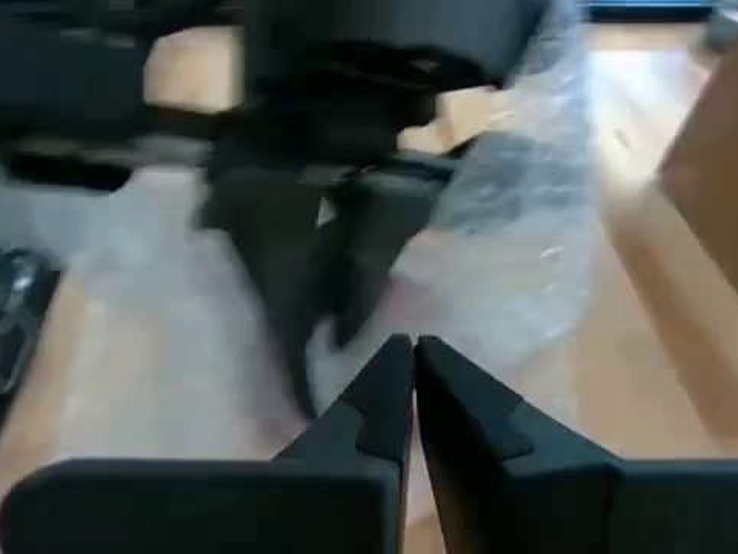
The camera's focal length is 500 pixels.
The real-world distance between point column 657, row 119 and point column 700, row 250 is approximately 6.5 in.
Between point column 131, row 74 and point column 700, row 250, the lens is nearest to point column 131, row 74.
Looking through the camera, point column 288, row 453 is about 2.4 in away.
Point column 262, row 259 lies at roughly 5.2 in from the camera.
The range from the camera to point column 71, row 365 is 10.7 in.
